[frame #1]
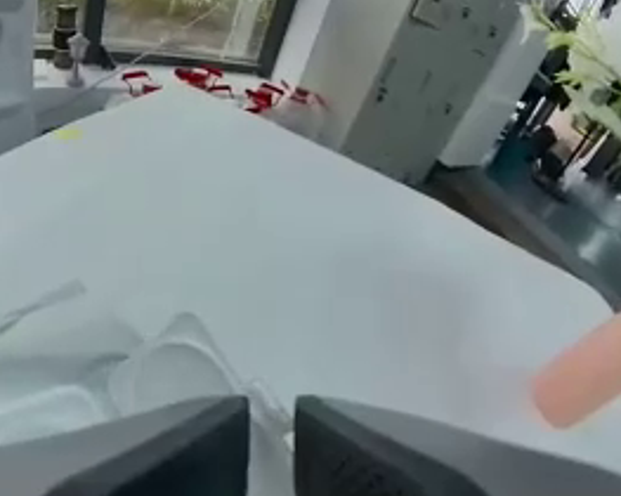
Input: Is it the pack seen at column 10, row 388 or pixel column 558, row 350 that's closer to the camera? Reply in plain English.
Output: The pack seen at column 10, row 388, it seems.
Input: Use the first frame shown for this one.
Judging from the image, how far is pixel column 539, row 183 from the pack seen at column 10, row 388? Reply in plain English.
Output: About 376.5 cm apart.
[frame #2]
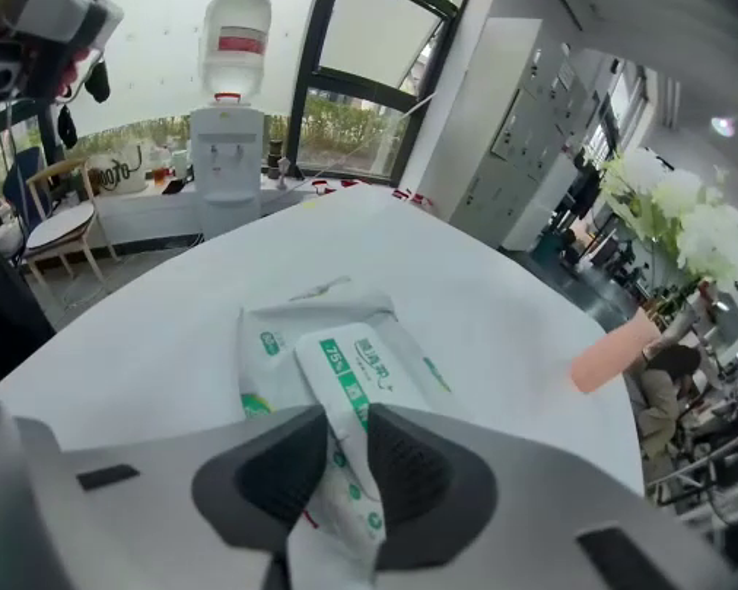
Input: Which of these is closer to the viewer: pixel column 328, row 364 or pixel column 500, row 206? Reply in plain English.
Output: That would be pixel column 328, row 364.
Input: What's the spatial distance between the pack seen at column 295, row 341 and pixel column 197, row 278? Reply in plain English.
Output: Around 14.0 cm.
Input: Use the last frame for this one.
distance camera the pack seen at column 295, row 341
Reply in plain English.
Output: Close to 13.6 cm.
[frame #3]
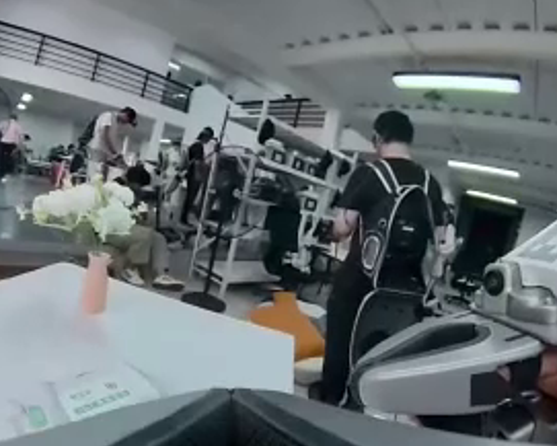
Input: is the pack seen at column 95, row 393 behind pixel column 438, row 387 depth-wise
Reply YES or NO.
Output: YES
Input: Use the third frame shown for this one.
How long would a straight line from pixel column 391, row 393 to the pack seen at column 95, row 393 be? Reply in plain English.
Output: Close to 37.0 cm.
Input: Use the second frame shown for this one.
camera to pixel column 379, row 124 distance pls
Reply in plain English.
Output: Roughly 148.4 cm.
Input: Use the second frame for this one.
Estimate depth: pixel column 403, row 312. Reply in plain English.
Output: About 24.3 cm from the camera.
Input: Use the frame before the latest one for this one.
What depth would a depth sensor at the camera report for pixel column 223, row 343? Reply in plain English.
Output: Somewhere near 15.2 cm.
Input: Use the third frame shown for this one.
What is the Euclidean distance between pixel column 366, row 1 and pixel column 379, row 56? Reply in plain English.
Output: Close to 71.3 cm.
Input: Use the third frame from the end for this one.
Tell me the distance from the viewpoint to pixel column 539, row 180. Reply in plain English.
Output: That's 307.2 cm.
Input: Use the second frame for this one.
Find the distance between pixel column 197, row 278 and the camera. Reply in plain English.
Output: Roughly 18.2 cm.
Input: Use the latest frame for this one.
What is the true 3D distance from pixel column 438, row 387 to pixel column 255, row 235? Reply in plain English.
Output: Approximately 340.2 cm.
